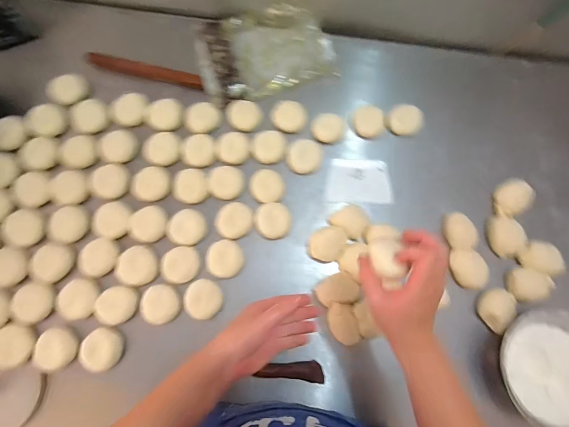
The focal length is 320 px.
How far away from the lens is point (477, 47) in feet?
2.346

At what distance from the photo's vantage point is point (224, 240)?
59.2 cm

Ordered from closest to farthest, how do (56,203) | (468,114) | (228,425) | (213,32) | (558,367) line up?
(228,425)
(558,367)
(56,203)
(213,32)
(468,114)

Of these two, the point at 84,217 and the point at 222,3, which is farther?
the point at 222,3

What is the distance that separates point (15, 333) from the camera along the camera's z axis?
0.563 metres

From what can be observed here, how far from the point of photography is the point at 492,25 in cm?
65.9

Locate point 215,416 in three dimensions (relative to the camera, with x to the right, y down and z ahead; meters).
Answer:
(-0.099, 0.292, 0.456)

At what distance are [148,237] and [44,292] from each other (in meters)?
0.205

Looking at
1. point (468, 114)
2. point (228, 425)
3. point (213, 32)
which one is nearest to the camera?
point (228, 425)

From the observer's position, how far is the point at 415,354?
0.361 m

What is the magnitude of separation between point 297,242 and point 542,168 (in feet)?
1.833

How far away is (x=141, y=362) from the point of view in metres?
0.619

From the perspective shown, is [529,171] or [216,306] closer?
[216,306]

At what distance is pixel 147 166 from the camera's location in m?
0.632

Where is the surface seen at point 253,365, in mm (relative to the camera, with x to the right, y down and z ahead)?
(-38, 190, 397)

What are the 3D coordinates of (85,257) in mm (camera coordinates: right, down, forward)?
(-365, 80, 581)

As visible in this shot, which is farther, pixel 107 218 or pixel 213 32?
pixel 213 32

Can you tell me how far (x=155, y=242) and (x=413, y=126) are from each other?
567 mm

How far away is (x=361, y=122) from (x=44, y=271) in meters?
0.670

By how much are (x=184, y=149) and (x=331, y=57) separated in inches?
15.28

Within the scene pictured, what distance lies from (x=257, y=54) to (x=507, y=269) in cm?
66.4

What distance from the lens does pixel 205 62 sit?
0.670 meters

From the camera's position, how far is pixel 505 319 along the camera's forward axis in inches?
21.56
